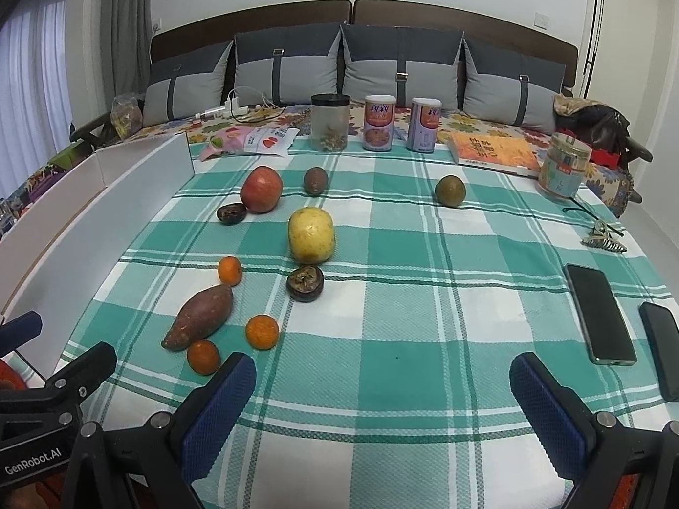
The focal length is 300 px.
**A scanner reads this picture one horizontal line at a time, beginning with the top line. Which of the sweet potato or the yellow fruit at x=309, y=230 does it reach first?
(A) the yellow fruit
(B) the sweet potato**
(A)

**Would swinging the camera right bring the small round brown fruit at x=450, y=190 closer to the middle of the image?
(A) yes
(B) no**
(A)

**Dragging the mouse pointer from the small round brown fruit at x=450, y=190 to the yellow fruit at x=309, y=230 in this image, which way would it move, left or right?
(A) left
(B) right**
(A)

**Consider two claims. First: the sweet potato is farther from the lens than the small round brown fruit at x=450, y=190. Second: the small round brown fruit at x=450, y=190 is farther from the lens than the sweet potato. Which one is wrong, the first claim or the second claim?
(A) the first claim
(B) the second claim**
(A)

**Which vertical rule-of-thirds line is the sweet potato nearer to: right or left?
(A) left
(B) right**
(A)

